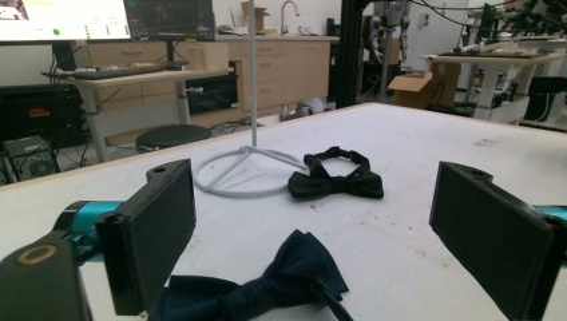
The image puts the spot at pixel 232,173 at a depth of 35.7 centimeters.
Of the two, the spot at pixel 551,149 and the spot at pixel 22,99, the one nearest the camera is the spot at pixel 551,149.
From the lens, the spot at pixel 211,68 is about 163.6 centimeters away.
